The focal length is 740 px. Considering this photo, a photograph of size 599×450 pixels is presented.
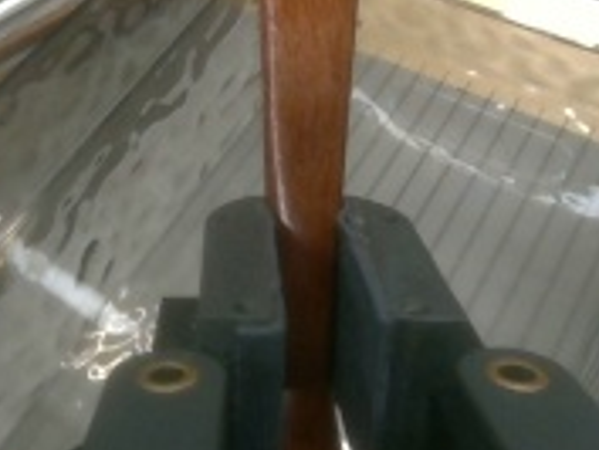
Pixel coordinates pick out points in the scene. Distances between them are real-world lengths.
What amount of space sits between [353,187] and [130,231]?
0.285ft

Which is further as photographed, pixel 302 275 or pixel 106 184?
pixel 106 184

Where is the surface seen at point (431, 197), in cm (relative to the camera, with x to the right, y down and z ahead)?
(4.9, -1.0, 28.2)

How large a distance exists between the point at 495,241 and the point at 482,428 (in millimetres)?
215

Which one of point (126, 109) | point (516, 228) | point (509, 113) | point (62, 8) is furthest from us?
point (62, 8)

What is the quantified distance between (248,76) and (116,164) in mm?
77

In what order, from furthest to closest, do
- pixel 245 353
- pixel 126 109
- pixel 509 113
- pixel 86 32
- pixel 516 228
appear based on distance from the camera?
1. pixel 509 113
2. pixel 516 228
3. pixel 86 32
4. pixel 126 109
5. pixel 245 353

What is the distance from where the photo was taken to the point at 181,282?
10.41 inches

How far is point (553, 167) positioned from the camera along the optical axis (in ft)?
0.944

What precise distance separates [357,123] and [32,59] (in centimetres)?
13.1

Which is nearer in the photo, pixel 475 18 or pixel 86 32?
pixel 86 32

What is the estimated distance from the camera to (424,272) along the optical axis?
0.082 m

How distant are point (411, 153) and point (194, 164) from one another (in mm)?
85

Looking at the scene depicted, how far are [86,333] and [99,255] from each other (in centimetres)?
3.2

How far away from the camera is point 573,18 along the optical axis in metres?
0.273

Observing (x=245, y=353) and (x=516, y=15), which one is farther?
(x=516, y=15)

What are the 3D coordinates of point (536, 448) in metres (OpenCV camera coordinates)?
(0.019, 0.018, 0.061)

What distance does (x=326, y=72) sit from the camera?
0.083 metres

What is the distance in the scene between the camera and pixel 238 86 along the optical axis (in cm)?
27.8

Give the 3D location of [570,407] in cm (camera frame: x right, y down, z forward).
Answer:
(2.3, 1.6, 6.6)

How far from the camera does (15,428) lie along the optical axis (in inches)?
9.44

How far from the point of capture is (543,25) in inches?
11.10

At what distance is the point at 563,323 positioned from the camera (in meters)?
0.255
